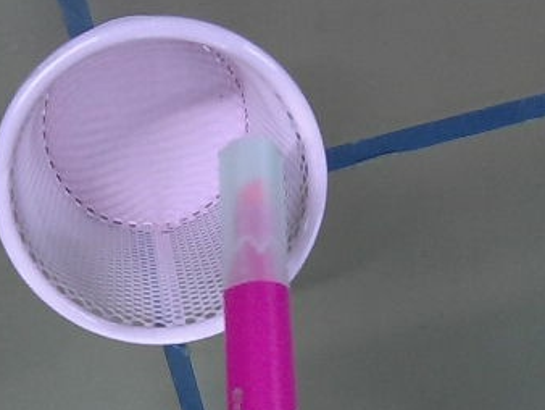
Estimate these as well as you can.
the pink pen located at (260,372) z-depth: 16 centimetres
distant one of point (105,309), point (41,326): Point (41,326)
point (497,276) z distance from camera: 34 centimetres
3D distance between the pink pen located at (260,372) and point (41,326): 18 centimetres
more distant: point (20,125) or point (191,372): Point (191,372)
